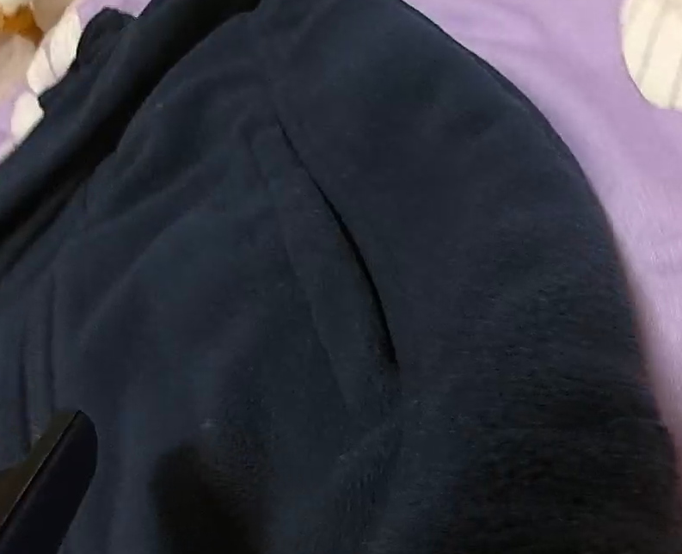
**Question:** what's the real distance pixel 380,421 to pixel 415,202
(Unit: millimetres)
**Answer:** 54 mm

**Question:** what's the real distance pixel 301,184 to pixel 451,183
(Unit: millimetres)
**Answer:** 52 mm

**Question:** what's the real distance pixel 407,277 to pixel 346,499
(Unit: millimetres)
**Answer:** 51 mm

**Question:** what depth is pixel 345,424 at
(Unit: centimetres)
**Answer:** 11.0 cm

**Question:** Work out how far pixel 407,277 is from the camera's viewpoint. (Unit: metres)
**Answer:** 0.121 m

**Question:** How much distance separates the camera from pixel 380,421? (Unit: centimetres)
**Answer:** 10.6 cm

